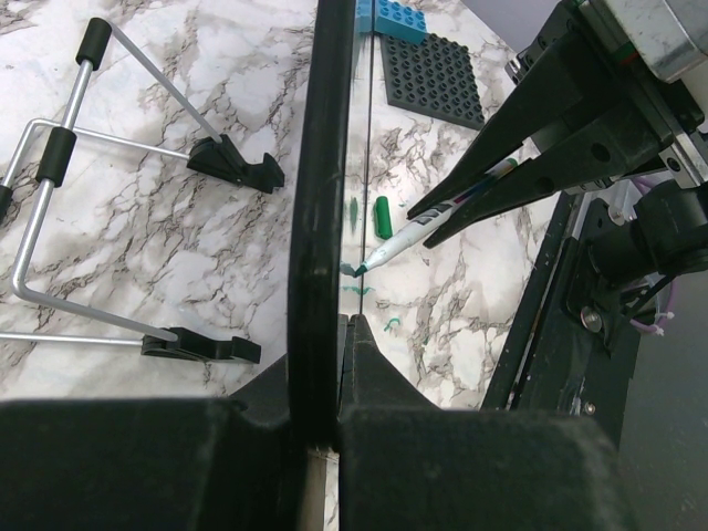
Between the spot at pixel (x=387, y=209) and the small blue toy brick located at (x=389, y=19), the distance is 23.6 cm.
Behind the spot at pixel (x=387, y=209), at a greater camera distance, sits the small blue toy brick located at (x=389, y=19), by 7.7 cm.
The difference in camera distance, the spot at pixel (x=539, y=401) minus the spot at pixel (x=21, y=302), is 14.6 cm.
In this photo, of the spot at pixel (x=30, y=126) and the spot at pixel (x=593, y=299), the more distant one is the spot at pixel (x=593, y=299).
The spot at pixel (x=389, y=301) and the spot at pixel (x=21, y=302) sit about 26.1 cm from each other.
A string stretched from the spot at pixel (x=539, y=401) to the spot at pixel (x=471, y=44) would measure 46.5 cm.
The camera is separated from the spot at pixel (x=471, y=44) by 58.4 cm.
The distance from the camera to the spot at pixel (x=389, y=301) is 37.8 cm.
